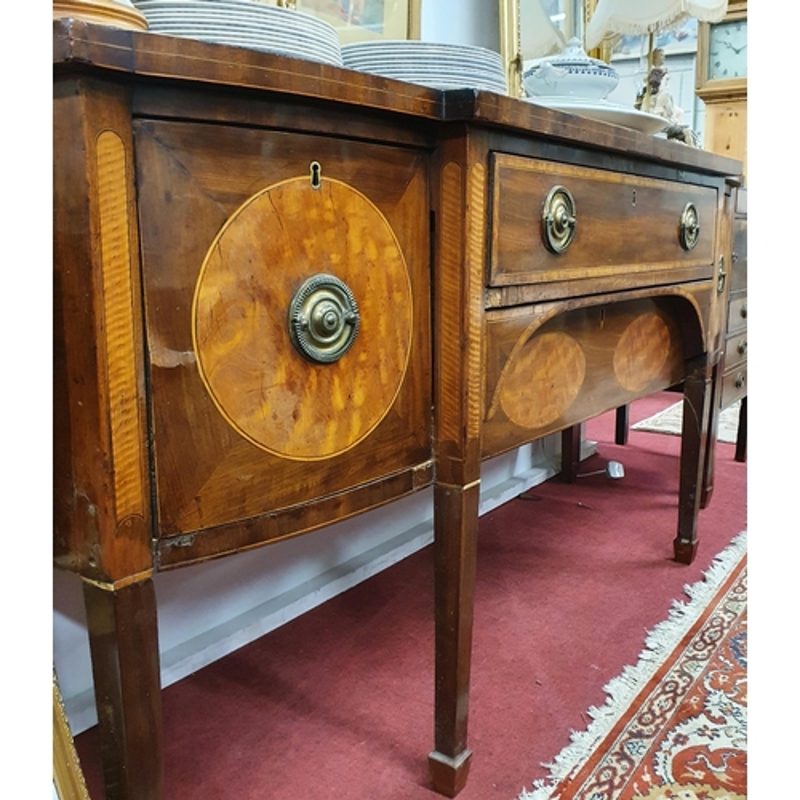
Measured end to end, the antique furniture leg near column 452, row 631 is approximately 0.44 m.
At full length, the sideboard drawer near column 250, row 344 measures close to 0.48 m.
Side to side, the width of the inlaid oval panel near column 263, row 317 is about 0.26 m.
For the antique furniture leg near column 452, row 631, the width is 0.05 m.
